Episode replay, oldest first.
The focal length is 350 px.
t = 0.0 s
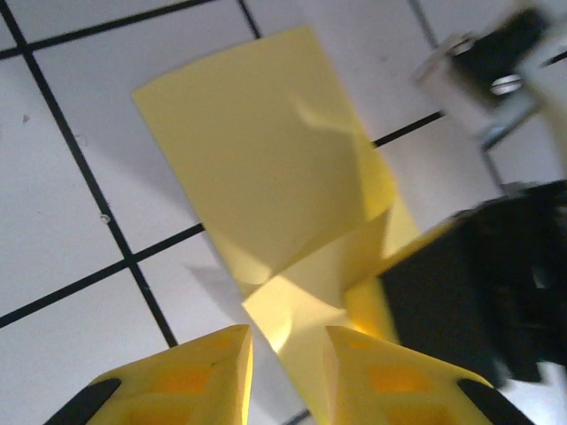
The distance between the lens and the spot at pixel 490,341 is 11.5 centimeters.
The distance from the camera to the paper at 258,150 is 16.9 centimeters.
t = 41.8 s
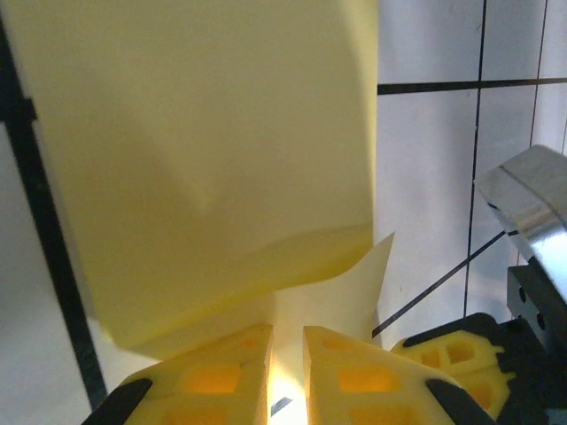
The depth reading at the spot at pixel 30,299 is 6.7 centimeters.
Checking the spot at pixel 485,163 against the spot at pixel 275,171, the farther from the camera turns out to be the spot at pixel 485,163.
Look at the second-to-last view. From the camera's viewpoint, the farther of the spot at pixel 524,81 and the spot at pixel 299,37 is the spot at pixel 299,37.
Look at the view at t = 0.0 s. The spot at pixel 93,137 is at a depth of 15.0 centimeters.
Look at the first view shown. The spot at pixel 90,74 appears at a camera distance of 15.3 centimeters.
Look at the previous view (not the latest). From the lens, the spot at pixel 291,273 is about 16.8 centimeters away.
